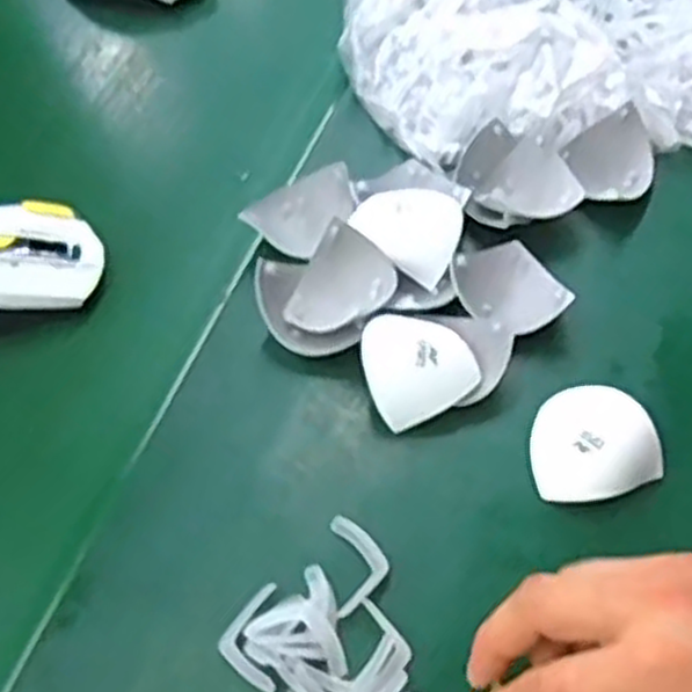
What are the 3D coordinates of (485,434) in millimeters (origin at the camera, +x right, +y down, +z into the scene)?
(69, 44, 447)

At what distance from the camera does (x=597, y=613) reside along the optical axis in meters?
0.32

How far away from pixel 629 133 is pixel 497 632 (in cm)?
32.3

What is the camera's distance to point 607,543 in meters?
0.41

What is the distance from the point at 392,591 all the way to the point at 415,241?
0.19 meters

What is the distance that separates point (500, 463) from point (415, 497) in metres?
0.05

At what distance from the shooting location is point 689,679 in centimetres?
29.3

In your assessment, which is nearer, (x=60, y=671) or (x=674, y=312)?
(x=60, y=671)

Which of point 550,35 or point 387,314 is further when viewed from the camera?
point 550,35

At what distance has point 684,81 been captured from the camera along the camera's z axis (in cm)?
56.9

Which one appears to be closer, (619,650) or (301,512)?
(619,650)

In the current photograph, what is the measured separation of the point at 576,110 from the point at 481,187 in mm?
80

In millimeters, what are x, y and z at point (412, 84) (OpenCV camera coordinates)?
(41, -156, 567)

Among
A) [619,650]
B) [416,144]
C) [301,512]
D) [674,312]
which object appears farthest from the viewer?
[416,144]

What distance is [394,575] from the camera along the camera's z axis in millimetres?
402

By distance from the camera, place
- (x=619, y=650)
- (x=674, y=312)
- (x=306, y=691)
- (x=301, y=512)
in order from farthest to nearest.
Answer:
(x=674, y=312) → (x=301, y=512) → (x=306, y=691) → (x=619, y=650)

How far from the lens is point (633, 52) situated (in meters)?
0.59

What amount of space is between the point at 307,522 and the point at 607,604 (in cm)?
15.5

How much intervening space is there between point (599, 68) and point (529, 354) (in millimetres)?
217

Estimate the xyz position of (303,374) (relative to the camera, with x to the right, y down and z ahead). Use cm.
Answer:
(-2.1, 1.6, 47.6)

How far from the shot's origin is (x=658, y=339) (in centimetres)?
48.2

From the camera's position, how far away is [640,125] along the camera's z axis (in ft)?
1.77

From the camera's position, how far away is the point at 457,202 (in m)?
0.50
